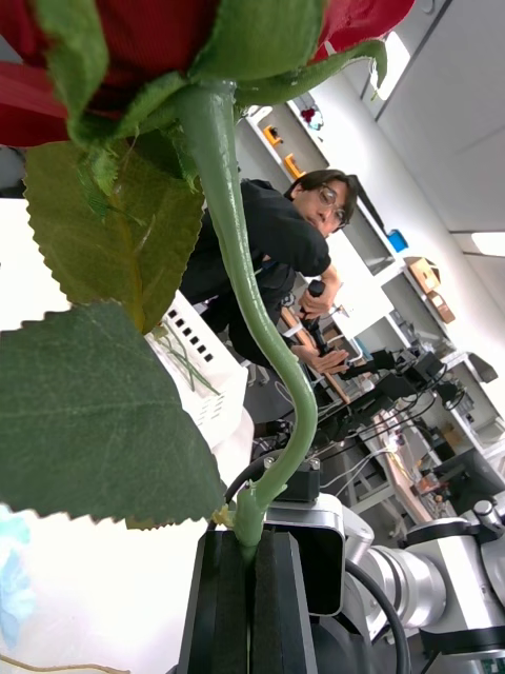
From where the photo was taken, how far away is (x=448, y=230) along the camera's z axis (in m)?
4.722

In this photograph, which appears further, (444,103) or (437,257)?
(437,257)

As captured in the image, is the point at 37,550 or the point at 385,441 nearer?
the point at 37,550

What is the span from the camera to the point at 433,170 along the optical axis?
14.277 feet

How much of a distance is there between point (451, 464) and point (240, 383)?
8.504 feet

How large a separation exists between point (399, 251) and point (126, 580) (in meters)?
4.554

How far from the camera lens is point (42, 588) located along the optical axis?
396 mm

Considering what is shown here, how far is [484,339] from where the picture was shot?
4743 millimetres

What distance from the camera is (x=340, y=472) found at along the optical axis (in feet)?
13.066

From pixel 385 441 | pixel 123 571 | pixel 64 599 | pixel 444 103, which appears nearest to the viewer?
pixel 64 599

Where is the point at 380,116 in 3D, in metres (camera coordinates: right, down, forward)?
(1.464, -2.489, 4.606)

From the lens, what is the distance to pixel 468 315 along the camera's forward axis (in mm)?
4738

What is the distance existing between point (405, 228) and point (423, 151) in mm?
824

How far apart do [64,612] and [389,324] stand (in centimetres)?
436.4

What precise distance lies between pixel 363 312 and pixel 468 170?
1.946 metres

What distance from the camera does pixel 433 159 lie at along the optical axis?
4232mm

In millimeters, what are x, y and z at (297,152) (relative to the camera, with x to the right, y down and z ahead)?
(524, -2065, 4582)

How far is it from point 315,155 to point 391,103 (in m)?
0.918

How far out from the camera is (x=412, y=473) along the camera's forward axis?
3338 mm

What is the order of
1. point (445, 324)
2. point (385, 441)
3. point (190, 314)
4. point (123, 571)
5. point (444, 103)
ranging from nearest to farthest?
point (123, 571), point (190, 314), point (385, 441), point (444, 103), point (445, 324)

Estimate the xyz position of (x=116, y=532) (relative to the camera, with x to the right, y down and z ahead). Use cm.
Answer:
(-16.7, 24.4, 51.1)

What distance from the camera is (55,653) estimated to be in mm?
372

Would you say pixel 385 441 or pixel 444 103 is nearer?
pixel 385 441
